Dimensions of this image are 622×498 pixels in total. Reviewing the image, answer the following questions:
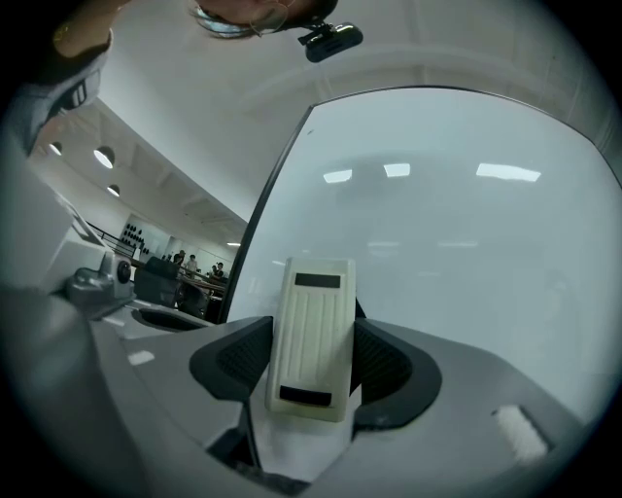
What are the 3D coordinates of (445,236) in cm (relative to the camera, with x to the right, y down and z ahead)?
(15.2, -1.1, 13.4)

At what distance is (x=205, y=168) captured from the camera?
1713 millimetres

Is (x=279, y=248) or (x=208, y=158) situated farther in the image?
(x=208, y=158)

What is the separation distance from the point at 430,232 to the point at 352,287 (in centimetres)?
12.6

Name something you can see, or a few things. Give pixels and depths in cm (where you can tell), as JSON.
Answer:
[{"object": "whiteboard", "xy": [466, 243]}, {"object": "ribbed eraser", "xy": [311, 337], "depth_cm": 8.4}]

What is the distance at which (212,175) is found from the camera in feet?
6.042

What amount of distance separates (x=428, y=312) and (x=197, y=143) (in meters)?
2.646

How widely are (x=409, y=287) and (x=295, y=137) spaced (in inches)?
16.55

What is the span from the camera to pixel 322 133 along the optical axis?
30.0 centimetres

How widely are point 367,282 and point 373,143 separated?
245mm

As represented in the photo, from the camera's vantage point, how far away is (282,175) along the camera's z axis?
0.288 metres

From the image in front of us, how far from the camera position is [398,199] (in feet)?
0.565

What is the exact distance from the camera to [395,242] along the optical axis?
157 mm

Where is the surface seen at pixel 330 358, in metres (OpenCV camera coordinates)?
(0.011, 0.068, 0.077)

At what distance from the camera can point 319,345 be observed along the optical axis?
0.081 metres

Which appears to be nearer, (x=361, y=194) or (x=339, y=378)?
(x=339, y=378)

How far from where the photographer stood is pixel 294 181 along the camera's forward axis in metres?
0.263

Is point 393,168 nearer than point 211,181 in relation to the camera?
Yes
